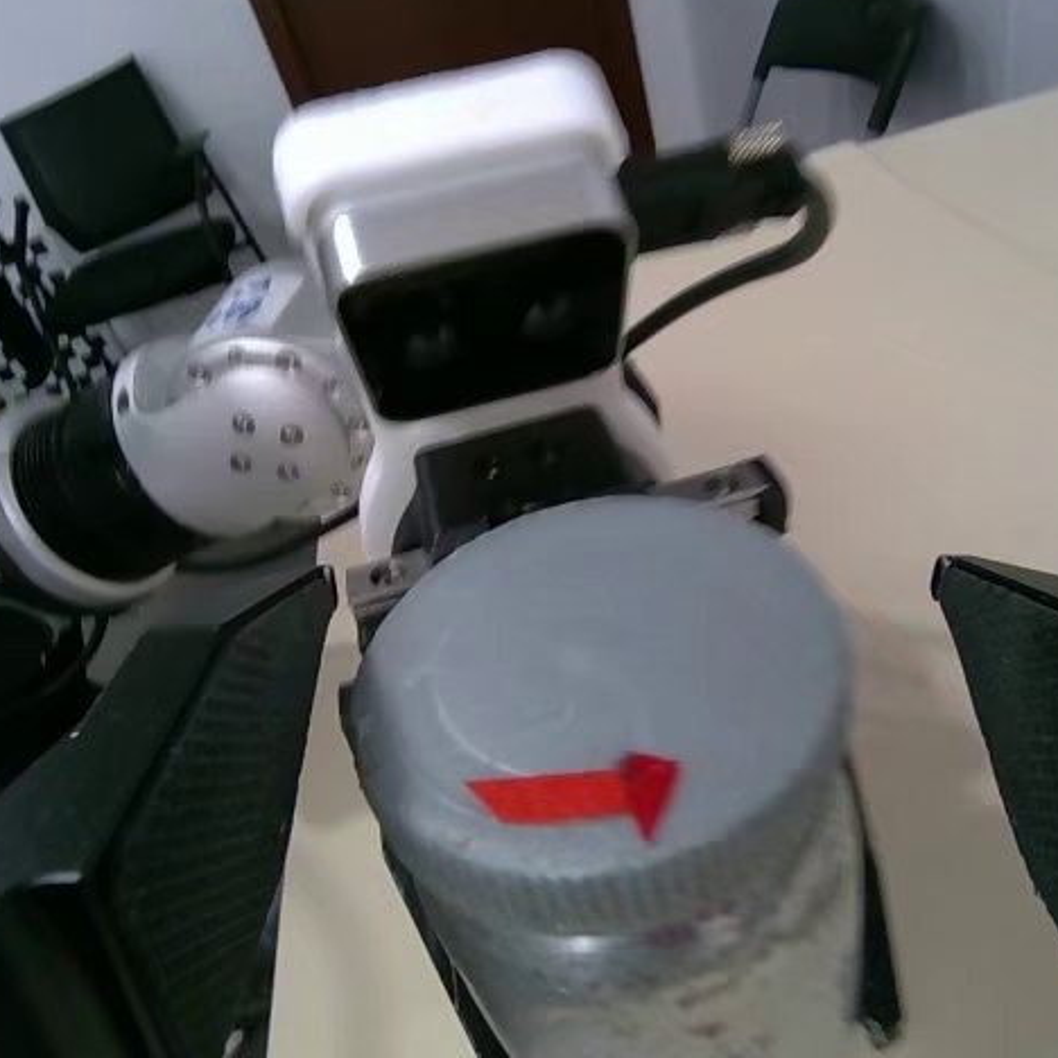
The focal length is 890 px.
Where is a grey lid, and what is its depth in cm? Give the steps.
Position in the image: (600, 629)
Edge pixels: (357, 729), (849, 700)
Size in the image = √((849 − 357)² + (729 − 700)²) = 493 px
Real size ≈ 4.7 cm
Distance = focal length × real size ÷ size in the image = 890 × 4.7 ÷ 493 = 8.5 cm
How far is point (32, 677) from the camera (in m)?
0.28
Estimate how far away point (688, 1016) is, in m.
0.08
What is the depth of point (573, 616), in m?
0.09
